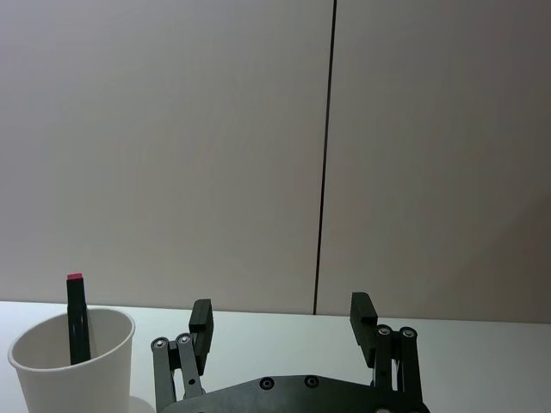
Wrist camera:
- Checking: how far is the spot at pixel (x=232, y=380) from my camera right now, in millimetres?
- Depth: 392 mm.
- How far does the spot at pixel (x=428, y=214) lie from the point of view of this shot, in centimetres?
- 48.4 cm, roughly.
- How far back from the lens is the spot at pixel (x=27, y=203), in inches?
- The depth is 19.8 in.
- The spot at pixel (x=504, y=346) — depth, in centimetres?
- It's about 46.7 cm away.
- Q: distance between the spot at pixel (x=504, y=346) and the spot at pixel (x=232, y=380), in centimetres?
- Around 37.7 cm, point to point.
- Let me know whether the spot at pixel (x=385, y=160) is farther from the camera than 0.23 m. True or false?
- true
